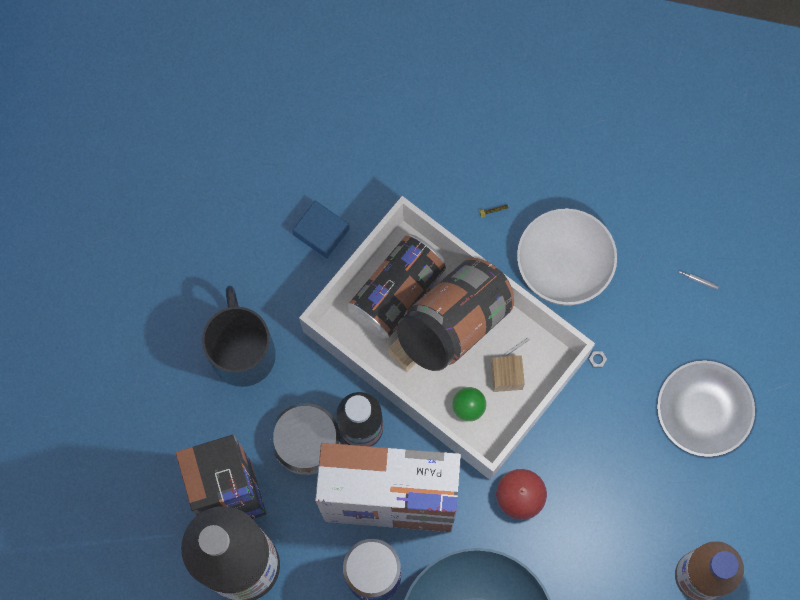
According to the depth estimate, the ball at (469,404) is 1.93 m from the camera.
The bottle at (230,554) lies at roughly 1.65 m from the camera.
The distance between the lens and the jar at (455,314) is 1.86 m.
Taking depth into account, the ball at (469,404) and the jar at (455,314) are 0.13 m apart.
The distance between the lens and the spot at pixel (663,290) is 2.01 m.
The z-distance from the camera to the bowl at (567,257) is 2.02 m.
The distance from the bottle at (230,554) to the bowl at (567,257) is 0.62 m.
